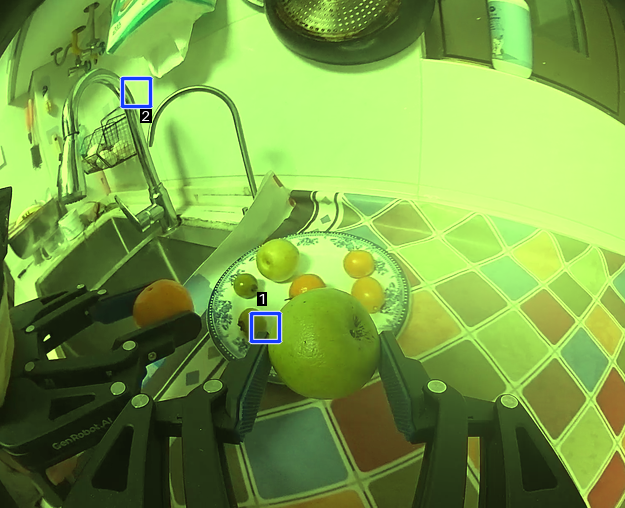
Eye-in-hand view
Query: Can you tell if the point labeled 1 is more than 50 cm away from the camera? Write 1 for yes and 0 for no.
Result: 0
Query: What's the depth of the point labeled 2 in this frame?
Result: Roughly 43.6 cm from the viewpoint.
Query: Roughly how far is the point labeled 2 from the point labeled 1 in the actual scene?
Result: It comes to 65.1 cm.
